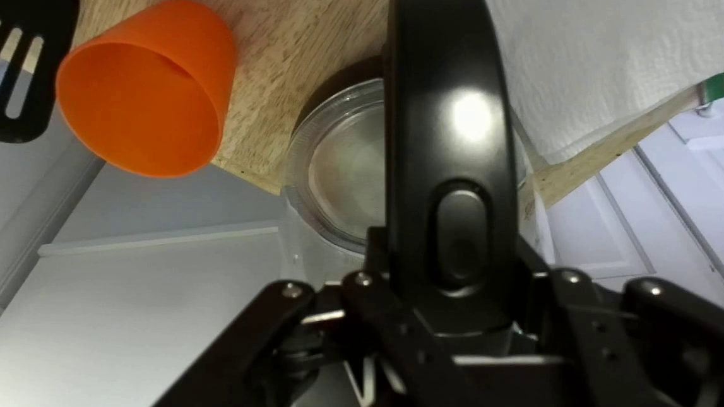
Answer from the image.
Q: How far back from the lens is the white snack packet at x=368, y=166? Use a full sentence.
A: This photo doesn't show any white snack packet.
Q: I'd like the distance from the camera to the spot at x=695, y=4. Use a full sentence.
A: The spot at x=695, y=4 has a depth from the camera of 10.1 in.
Q: Where in the image do you see a black handle, and how far from the camera (in inches)?
A: x=451, y=128, 5.4 in
Q: camera to the spot at x=683, y=99 distance pls
Use a full sentence.
A: The z-distance from the camera to the spot at x=683, y=99 is 11.5 in.
